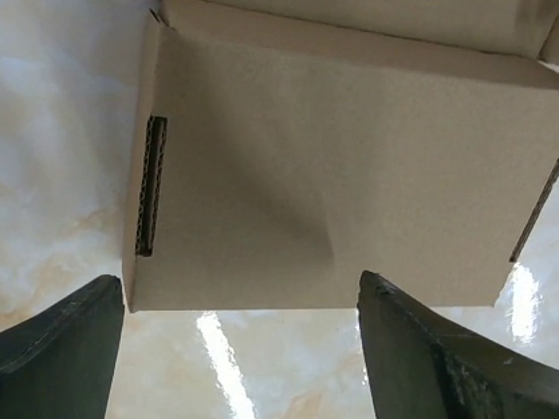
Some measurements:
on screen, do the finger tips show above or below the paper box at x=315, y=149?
Below
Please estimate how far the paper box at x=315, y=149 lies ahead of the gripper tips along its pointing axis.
About 2.2 cm
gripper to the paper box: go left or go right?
Right
